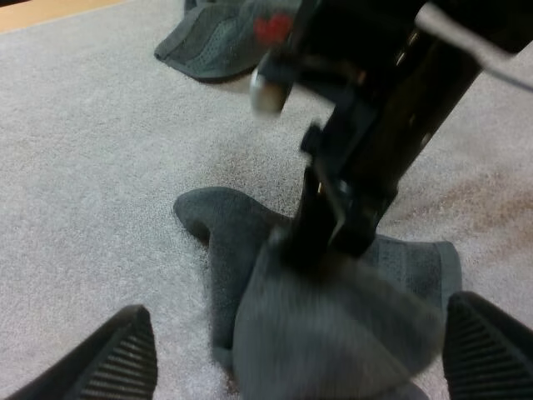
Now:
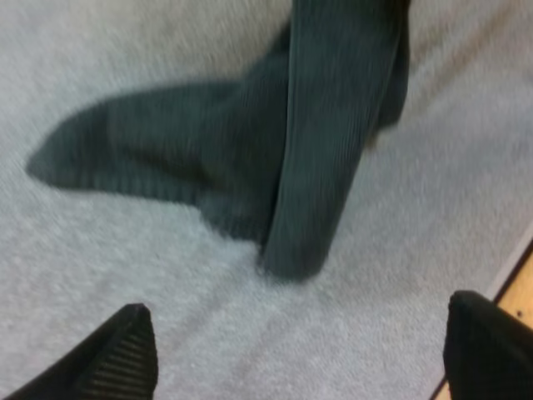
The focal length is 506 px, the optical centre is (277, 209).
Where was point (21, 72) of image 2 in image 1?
[188, 151]
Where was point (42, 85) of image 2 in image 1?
[200, 163]
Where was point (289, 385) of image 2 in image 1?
out of view
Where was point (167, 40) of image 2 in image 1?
[301, 154]
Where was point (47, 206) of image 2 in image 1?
[176, 247]
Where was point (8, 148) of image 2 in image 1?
[162, 200]
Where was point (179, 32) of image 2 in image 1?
hidden
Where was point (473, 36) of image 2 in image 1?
out of view
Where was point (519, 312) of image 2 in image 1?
out of view
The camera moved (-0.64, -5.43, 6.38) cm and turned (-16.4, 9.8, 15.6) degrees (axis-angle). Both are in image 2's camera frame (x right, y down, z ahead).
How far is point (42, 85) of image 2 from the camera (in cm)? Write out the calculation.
Match in image 1: (200, 163)
Lens distortion: small
Without the rotation = (200, 163) rotated by (16.4, -9.8, -15.6) degrees = (68, 43)
Shift in y = 43 − 85 = -42 px
Pixels from centre = 43 − 209 = -166 px
Depth = (focal length × move down − pixels from centre × move ahead) ÷ shift = (506 × (-5.43) − (-166) × 6.38) ÷ (-42) = (-2747.58 − (-1059.08)) ÷ (-42) = -1688.5 ÷ (-42) = 40.2 cm
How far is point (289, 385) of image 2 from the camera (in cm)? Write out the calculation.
Match in image 1: out of view, so can't triangulate
Depth by eye ≈ 32.4 cm
